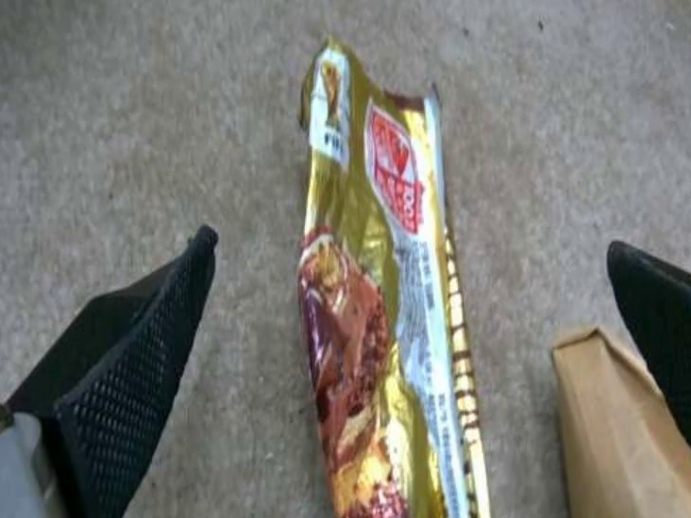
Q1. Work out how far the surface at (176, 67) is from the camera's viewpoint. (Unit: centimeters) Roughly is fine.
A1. 19 centimeters.

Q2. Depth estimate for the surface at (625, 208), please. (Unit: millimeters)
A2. 246 millimeters.

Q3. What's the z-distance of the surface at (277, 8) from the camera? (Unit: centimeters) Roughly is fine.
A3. 22 centimeters.

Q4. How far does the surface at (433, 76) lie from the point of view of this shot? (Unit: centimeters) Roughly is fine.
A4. 23 centimeters.

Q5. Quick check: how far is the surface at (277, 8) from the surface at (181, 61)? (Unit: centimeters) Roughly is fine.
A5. 5 centimeters.

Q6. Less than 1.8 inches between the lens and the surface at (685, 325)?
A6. No.

